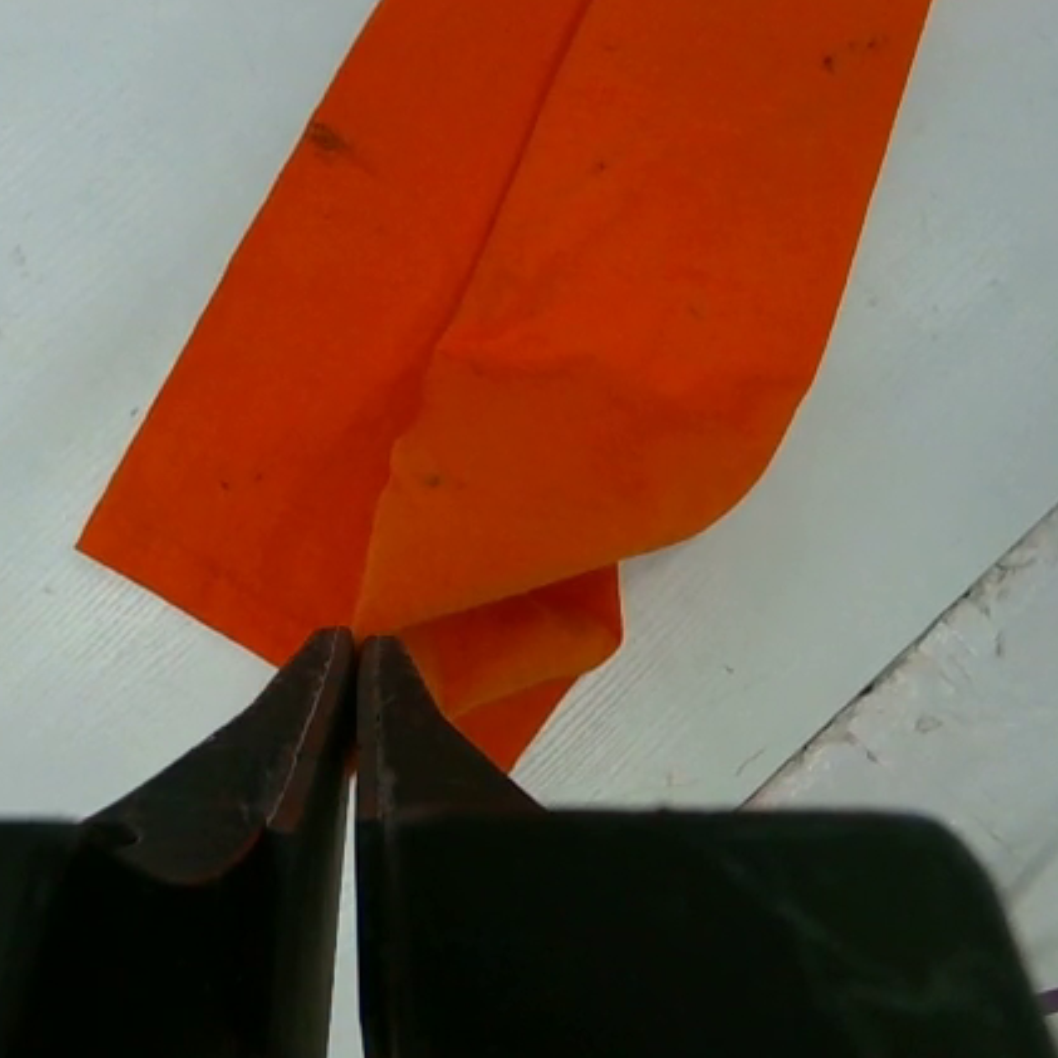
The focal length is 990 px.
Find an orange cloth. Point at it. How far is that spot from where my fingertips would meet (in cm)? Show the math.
Where the fingertips would meet: at (357, 652), depth ≈ 14.9 cm
Orange cloth: at (606, 300), depth ≈ 36.4 cm
Ahead = object depth − fingertip depth = 36.4 − 14.9 = 21.5 cm
Right of the fingertips ≈ 8.4 cm
Down from the fingertips ≈ -10.6 cm
Distance = √(ahead² + right² + down²) = √(21.5² + 8.4² + (-10.6)²) = 25.4 cm
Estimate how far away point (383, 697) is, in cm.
11.2
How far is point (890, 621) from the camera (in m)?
0.373
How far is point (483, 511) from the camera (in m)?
0.346
